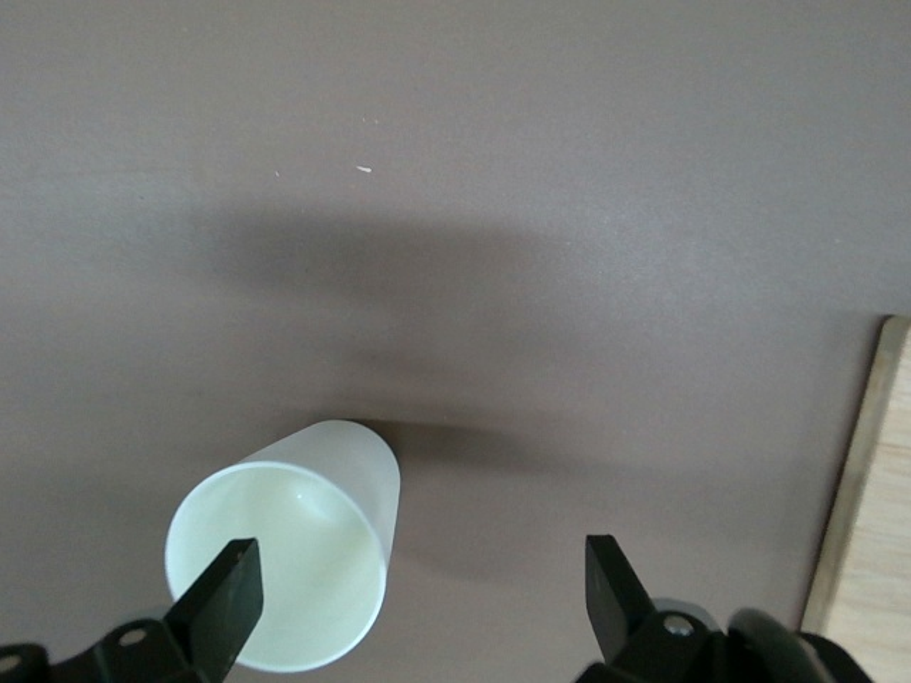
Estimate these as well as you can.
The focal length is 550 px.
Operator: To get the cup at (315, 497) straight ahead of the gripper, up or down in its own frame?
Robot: Go down.
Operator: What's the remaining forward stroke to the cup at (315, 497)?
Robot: Something like 9.5 cm.
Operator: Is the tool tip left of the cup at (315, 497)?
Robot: no
